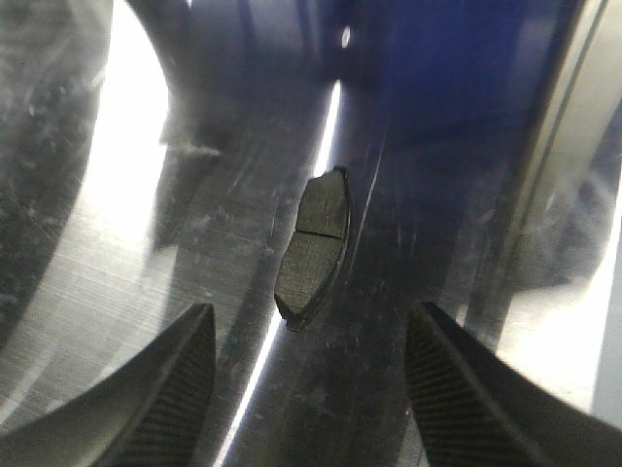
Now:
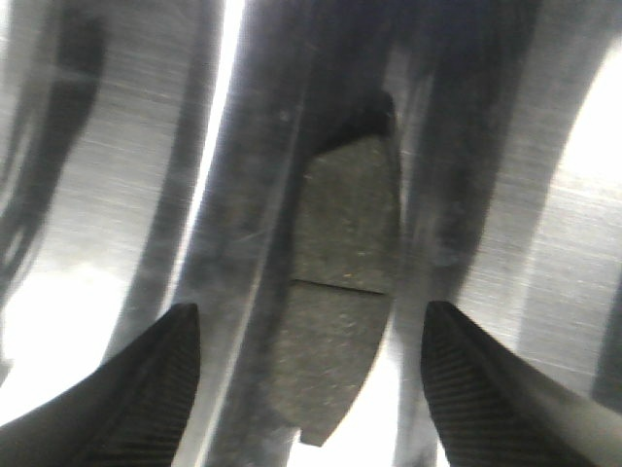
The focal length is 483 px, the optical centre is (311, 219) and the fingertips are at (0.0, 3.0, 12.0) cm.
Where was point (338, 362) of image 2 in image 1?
[311, 268]
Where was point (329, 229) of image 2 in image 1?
[314, 206]
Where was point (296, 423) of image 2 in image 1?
[286, 302]
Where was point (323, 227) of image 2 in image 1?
[311, 205]
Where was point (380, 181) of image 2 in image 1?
[338, 187]
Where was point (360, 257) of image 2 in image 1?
[327, 218]
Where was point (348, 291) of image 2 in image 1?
[320, 235]
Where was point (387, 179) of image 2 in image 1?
[341, 186]
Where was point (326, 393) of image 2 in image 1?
[303, 285]
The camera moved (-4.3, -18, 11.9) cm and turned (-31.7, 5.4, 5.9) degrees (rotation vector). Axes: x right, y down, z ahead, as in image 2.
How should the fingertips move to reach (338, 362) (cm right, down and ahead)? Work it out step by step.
Match in image 1: (311, 268)
Lens distortion: small
Corrected for the turn = (311, 268) rotated by (31.7, -5.4, -5.9) degrees = (252, -13)
Shift in y = -13 - 362 = -375 px
Pixels from centre = -13 - 219 = -232 px
Depth = (focal length * move down - pixels from centre * move ahead) / shift = (483 * (-18) - (-232) * 11.9) / (-375) = (-8694 - (-2760.8)) / (-375) = -5933.2 / (-375) = 15.8 cm
Right of the camera = (x - centre x) * depth / focal length = (338 - 311) * 15.8 / 483 = 0.9 cm
Down from the camera = (y - centre y) * depth / focal length = (362 - 219) * 15.8 / 483 = 4.7 cm
Offset = (right, down, depth) - fingertips = (0.9, 4.7, 15.8) - (0.0, 3.0, 12.0) = (0.9, 1.7, 3.8) cm
Between the fingers? no
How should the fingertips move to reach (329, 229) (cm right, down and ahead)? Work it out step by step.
Match in image 1: (314, 206)
Lens distortion: small
Corrected for the turn = (314, 206) rotated by (31.7, -5.4, -5.9) degrees = (246, -96)
Shift in y = -96 - 229 = -325 px
Pixels from centre = -96 - 219 = -315 px
Depth = (focal length * move down - pixels from centre * move ahead) / shift = (483 * (-18) - (-315) * 11.9) / (-325) = (-8694 - (-3748.5)) / (-325) = -4945.5 / (-325) = 15.2 cm
Right of the camera = (x - centre x) * depth / focal length = (329 - 311) * 15.2 / 483 = 0.6 cm
Down from the camera = (y - centre y) * depth / focal length = (229 - 219) * 15.2 / 483 = 0.3 cm
Offset = (right, down, depth) - fingertips = (0.6, 0.3, 15.2) - (0.0, 3.0, 12.0) = (0.6, -2.7, 3.2) cm
Between the fingers? no
